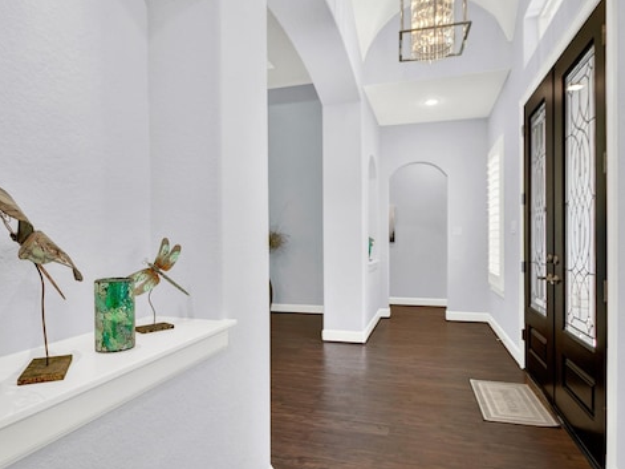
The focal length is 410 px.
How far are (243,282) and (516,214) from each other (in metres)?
3.14

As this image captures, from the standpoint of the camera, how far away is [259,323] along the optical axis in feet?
5.78

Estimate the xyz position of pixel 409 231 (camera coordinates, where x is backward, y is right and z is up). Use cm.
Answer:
(-746, 175, 4)

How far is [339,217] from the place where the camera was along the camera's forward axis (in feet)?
15.0

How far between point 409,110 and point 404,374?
3450 millimetres

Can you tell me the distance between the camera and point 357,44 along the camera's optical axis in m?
4.26

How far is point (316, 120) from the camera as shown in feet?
20.7

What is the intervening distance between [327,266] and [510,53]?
9.22 feet

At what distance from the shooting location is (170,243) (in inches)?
57.2

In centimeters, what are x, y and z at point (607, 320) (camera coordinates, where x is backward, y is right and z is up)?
(-192, 138, -41)

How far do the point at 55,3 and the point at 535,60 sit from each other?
10.7 feet

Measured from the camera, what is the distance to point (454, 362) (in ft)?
12.5

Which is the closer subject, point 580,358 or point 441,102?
point 580,358

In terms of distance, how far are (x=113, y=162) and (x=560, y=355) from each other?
273 centimetres

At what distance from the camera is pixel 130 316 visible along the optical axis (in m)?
1.07

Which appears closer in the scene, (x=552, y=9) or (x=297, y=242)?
(x=552, y=9)

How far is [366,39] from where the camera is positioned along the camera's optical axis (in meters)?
4.46

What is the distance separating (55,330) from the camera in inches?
43.7

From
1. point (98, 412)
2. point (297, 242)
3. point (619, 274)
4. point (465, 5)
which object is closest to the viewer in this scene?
point (98, 412)

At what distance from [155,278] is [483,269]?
5.25 m

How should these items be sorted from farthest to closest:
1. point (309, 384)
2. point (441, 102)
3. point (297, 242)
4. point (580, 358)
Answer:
point (297, 242)
point (441, 102)
point (309, 384)
point (580, 358)

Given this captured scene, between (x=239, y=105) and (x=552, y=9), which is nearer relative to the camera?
(x=239, y=105)

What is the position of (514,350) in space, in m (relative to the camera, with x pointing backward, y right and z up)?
(-3.88, 1.92, -1.10)
